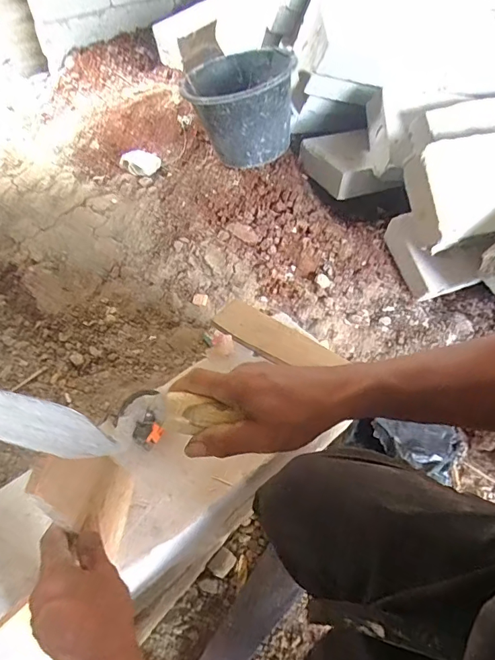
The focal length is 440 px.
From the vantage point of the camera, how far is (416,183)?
0.911 metres

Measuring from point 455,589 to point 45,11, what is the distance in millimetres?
2200

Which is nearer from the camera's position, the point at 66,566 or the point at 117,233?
the point at 66,566

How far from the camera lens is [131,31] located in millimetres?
1845

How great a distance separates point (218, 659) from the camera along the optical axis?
0.638 meters

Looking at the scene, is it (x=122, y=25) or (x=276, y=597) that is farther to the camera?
(x=122, y=25)

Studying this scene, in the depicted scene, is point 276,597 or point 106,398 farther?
point 106,398

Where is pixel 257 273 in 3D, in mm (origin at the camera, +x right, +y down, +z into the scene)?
(24, -135, 1070)

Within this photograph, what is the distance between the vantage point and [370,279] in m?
1.039

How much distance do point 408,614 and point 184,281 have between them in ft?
2.741

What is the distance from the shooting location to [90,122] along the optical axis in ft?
4.952

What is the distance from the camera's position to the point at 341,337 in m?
0.980

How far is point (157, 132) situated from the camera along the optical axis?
1378 millimetres

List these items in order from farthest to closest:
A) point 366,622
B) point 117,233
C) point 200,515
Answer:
point 117,233, point 200,515, point 366,622

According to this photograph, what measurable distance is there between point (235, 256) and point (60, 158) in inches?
29.69

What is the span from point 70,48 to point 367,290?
166.0 cm

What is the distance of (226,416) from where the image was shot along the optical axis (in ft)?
1.099

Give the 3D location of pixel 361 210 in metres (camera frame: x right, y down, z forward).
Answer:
(0.313, -0.330, 1.218)

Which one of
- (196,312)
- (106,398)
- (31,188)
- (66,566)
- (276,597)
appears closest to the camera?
(66,566)

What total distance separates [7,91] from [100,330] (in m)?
1.530

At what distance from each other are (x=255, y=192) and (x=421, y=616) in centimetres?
94.5

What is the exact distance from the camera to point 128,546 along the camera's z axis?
0.532 meters

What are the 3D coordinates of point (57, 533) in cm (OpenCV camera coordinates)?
(-15.9, 17.1, 37.2)
